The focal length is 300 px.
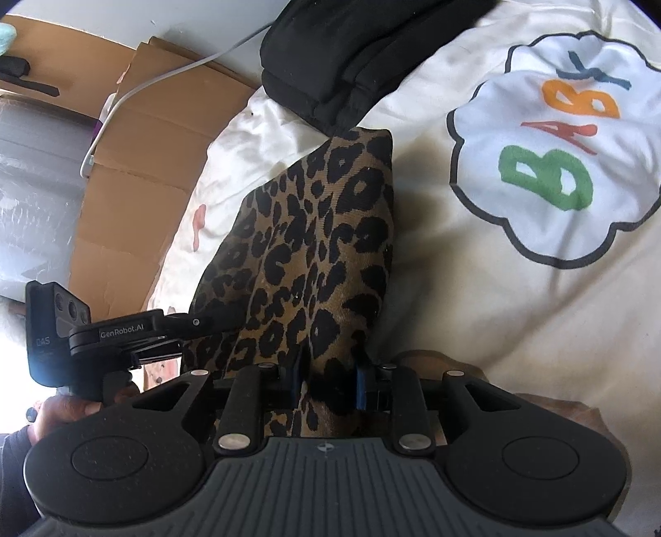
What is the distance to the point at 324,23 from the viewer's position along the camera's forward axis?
22.6cm

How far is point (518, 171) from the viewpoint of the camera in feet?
0.394

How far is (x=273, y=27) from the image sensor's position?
1.090ft

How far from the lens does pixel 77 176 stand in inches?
19.43

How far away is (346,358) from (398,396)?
38 mm

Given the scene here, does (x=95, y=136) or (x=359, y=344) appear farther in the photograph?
(x=95, y=136)

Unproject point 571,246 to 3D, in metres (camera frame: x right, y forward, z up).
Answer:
(0.104, 0.100, 0.014)

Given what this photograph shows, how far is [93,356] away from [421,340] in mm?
217

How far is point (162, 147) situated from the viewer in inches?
17.34

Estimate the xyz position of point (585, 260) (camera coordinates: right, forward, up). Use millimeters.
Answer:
(108, 95, 8)

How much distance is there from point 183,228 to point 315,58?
1.234ft

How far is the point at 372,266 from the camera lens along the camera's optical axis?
0.390ft

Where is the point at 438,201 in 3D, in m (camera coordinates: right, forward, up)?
(0.056, 0.146, 0.040)

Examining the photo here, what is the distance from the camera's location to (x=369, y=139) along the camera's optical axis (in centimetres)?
13.0

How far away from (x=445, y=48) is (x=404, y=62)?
3.4 centimetres

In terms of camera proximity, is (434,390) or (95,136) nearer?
(434,390)

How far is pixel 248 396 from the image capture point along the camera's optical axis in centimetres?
7.5

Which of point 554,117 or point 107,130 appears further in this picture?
point 107,130

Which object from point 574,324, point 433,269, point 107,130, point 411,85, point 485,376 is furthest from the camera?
point 107,130

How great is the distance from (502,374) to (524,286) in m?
0.040

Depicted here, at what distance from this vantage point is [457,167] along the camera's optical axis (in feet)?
0.462

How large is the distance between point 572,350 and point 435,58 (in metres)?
0.203

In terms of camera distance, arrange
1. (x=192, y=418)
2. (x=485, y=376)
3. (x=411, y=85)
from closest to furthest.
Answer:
1. (x=192, y=418)
2. (x=485, y=376)
3. (x=411, y=85)
